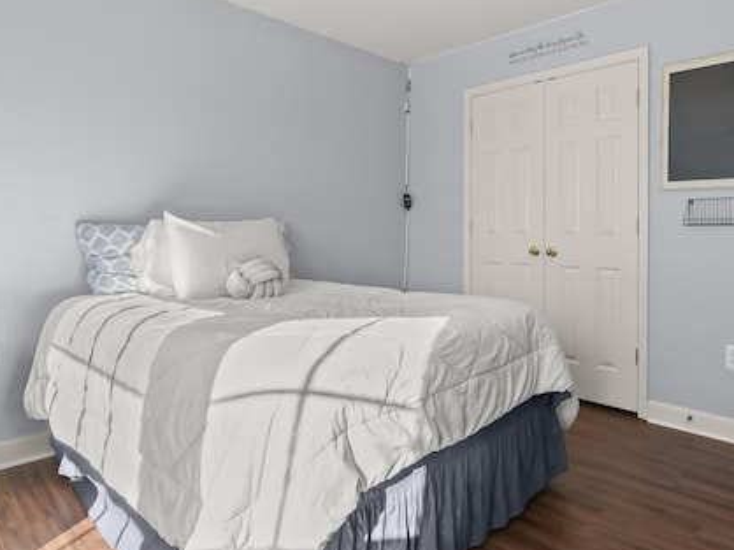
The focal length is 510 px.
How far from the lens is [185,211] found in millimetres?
3112

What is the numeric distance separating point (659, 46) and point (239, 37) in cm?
255

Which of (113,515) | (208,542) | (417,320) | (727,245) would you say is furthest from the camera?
(727,245)

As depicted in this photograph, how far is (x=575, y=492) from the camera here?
2.14 meters

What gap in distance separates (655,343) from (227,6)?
130 inches

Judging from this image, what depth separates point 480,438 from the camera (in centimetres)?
178

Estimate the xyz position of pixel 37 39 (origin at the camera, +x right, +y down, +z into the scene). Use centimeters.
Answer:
(-155, -114, 262)

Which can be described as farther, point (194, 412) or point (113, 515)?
point (113, 515)

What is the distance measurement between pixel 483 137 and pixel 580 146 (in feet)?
2.63

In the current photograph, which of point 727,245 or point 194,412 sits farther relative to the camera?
point 727,245

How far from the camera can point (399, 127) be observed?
13.8 ft

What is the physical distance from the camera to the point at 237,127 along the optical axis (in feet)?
10.8

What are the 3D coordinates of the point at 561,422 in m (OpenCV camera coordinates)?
(0.83, 0.62, 2.11)

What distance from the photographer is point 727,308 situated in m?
2.53

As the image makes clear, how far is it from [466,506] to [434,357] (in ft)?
1.90

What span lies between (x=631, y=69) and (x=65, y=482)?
3.60m

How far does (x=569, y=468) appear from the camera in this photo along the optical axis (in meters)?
2.37

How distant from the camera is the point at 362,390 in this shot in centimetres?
134

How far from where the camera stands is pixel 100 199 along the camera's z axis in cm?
282

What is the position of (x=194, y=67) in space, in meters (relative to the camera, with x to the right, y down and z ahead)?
(-0.99, -1.22, 3.08)

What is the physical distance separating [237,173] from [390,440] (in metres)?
2.38

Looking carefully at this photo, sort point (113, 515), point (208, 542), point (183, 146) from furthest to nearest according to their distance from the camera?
point (183, 146) → point (113, 515) → point (208, 542)

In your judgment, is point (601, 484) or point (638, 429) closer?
point (601, 484)
